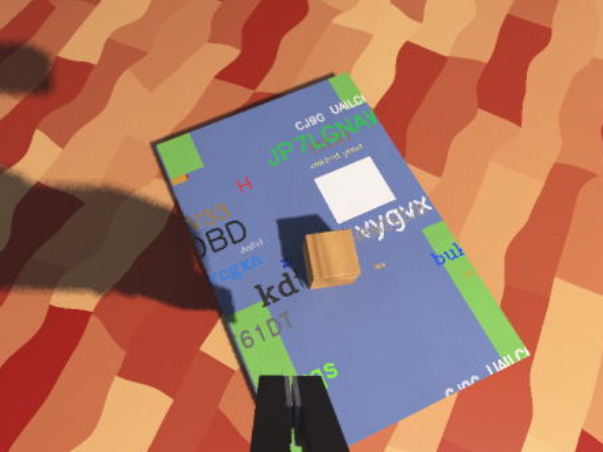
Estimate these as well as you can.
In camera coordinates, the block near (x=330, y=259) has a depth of twenty-two centimetres.
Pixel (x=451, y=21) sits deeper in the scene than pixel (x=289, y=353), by ten centimetres.
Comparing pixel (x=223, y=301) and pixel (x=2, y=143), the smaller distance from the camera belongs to pixel (x=223, y=301).
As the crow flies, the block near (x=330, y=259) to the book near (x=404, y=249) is five centimetres.
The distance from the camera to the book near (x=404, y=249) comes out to twenty-five centimetres.
